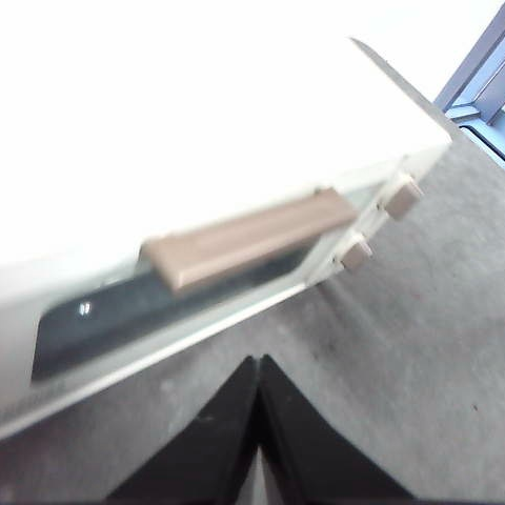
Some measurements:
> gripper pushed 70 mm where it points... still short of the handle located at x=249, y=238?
Yes.
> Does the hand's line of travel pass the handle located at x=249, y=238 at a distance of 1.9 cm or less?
Yes.
